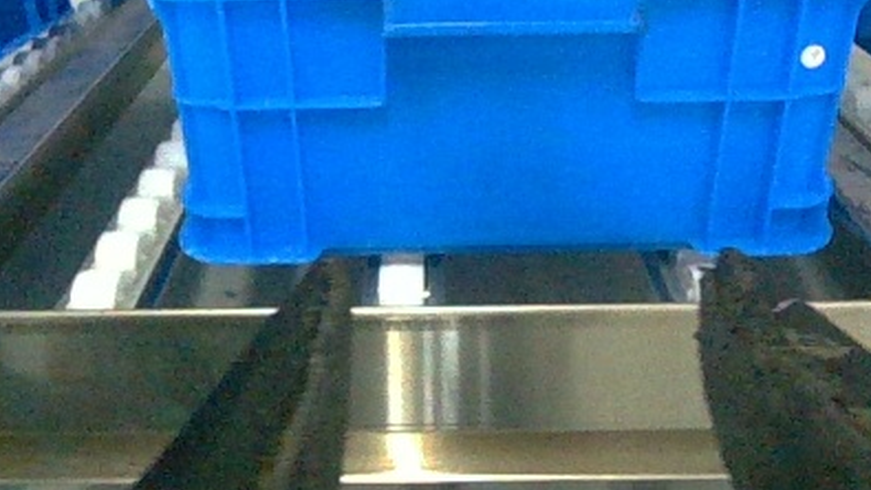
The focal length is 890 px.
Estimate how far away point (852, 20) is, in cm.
37.6
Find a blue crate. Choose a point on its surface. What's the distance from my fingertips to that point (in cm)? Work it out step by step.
Where the fingertips would meet: at (495, 344), depth ≈ 10.1 cm
Blue crate: at (525, 27), depth ≈ 35.3 cm
Ahead = object depth − fingertip depth = 35.3 − 10.1 = 25.2 cm
Right of the fingertips ≈ 3.5 cm
Down from the fingertips ≈ -6.9 cm
Total distance = √(ahead² + right² + down²) = √(25.2² + 3.5² + (-6.9)²) = 26.4 cm
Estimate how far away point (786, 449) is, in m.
0.078
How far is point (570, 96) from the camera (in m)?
0.383
